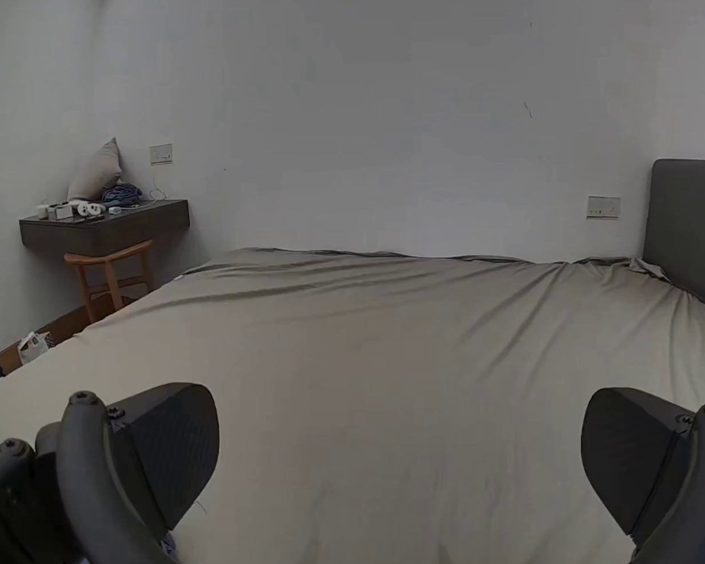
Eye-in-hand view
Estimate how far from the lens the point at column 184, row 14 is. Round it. 119 cm
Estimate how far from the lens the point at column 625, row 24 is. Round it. 76 cm
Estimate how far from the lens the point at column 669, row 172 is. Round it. 85 cm
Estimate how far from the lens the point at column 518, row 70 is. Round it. 100 cm
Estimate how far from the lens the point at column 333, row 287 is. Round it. 109 cm
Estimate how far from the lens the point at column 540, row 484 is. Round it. 35 cm
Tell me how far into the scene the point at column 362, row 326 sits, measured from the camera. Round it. 84 cm
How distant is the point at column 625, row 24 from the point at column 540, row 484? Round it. 174 cm
